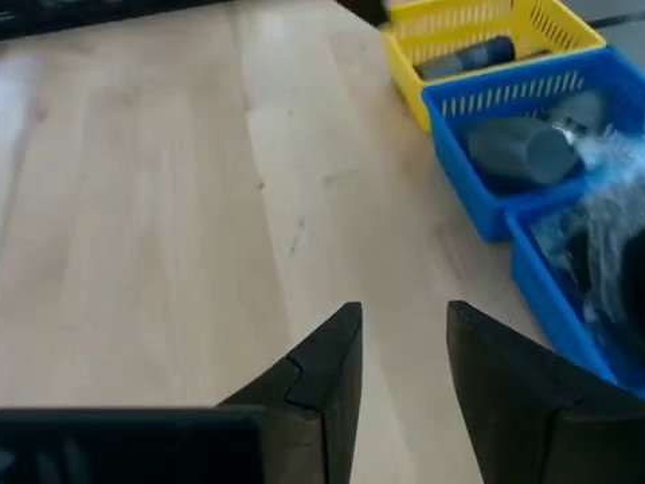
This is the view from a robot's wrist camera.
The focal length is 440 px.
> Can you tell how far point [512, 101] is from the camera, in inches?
12.3 inches.
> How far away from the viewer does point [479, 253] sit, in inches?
11.1 inches.
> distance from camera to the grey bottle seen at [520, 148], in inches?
8.6 inches.
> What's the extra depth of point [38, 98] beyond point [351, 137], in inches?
2.9 inches.
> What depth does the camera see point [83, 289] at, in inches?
11.8 inches.
